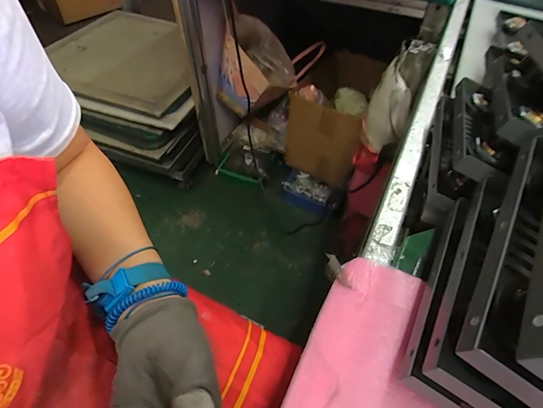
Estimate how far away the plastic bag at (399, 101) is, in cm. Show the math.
Edge pixels: (417, 39), (371, 151)
Real span ≈ 21.3 cm
Apparent span = √((417 − 371)² + (151 − 39)²) = 121 px
Focal length ≈ 330 px
Distance = focal length × real span ÷ apparent span = 330 × 21.3 ÷ 121 = 58.1 cm
